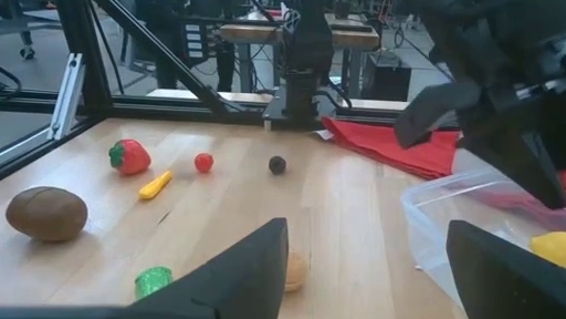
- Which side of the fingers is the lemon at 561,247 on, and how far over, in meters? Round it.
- Just about 0.20 metres right.
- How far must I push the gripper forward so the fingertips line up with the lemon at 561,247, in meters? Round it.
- 0.18 metres or so.
